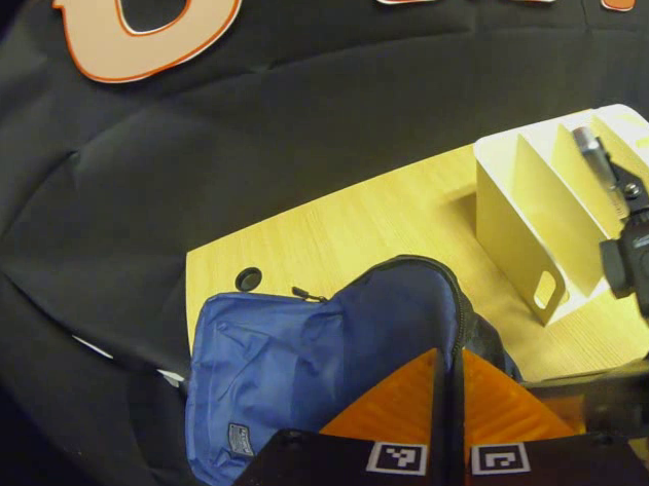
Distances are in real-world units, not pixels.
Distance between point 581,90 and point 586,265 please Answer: ~57.7 centimetres
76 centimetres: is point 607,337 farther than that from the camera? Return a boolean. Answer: False
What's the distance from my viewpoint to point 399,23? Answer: 38.5 centimetres, roughly.
